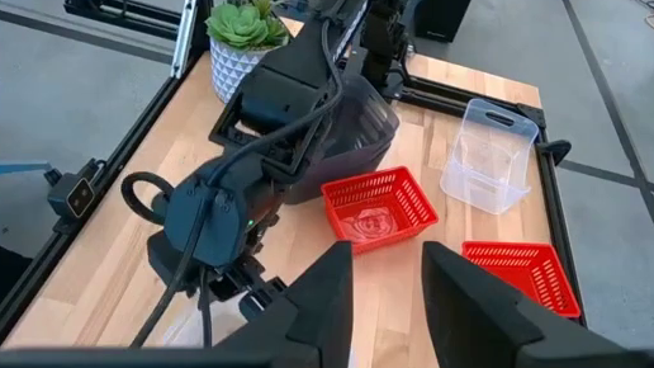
1. does the spot at pixel x=128, y=14 sit further than 40 cm away from the lens
[A] Yes
[B] No
[A]
2. Camera-to-spot at pixel x=320, y=263 range?
[A] 14.4 cm
[B] 8.8 cm
[B]
3. Depth estimate for the spot at pixel x=15, y=146, please.
[A] 109.1 cm
[B] 168.0 cm
[B]
4. Depth-wise, the spot at pixel x=370, y=146 or the spot at pixel x=171, y=84: which comes first?
[A] the spot at pixel x=370, y=146
[B] the spot at pixel x=171, y=84
[A]
5. Determine whether the spot at pixel x=252, y=51 is positioned at a distance of less than 30 cm from the camera.
[A] Yes
[B] No
[B]
6. distance from camera to the spot at pixel x=313, y=41?
[A] 40.1 cm
[B] 17.1 cm
[C] 26.2 cm
[A]
